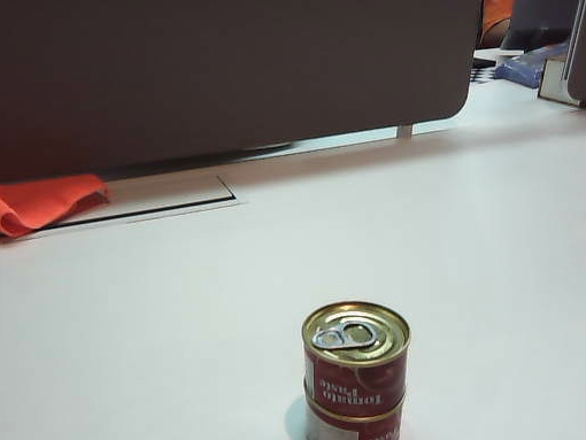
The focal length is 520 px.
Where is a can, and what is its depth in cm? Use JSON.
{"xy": [355, 341], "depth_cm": 25.6}
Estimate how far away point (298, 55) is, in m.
0.692
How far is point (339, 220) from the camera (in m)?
0.560
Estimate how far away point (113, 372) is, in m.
0.357
